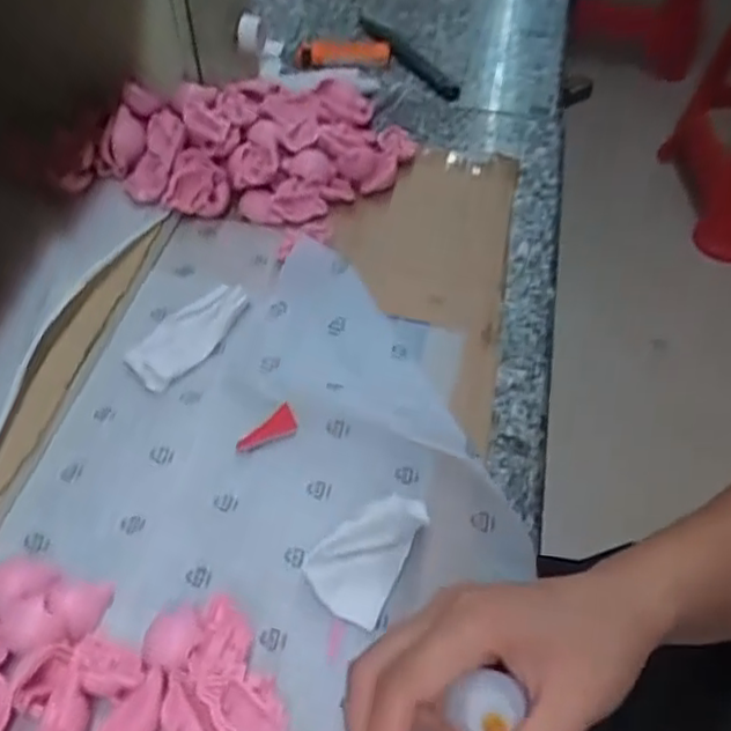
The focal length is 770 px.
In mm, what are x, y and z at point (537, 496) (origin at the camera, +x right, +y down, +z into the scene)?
(88, 67, 396)

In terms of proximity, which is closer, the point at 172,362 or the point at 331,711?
the point at 331,711

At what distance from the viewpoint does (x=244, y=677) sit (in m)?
0.317

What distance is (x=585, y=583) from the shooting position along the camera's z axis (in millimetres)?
293

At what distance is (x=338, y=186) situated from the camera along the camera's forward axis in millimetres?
523

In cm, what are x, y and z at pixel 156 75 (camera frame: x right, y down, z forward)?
(-13.5, -18.8, 50.0)

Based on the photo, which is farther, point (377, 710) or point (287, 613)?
point (287, 613)

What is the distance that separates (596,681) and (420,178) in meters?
0.385

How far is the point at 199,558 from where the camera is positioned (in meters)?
0.361

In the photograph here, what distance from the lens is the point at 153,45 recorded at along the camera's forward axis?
49.0 cm

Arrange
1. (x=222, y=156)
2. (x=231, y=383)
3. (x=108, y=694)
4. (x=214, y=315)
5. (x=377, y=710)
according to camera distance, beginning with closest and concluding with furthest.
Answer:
(x=377, y=710) → (x=108, y=694) → (x=231, y=383) → (x=214, y=315) → (x=222, y=156)

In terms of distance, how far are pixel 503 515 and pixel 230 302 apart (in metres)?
0.203

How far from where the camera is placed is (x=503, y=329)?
476 mm

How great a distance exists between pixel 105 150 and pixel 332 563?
317mm

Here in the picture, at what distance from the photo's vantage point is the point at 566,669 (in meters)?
0.258

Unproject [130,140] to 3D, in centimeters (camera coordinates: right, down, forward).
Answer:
(-15.3, -14.6, 50.2)

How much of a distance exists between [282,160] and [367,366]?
0.182 meters

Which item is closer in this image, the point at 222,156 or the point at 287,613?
the point at 287,613

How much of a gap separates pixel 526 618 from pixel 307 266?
258 millimetres

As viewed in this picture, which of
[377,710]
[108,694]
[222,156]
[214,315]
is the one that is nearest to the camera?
[377,710]

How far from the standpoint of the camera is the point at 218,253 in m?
0.495

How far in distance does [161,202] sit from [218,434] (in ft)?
0.594

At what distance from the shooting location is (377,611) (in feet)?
1.133
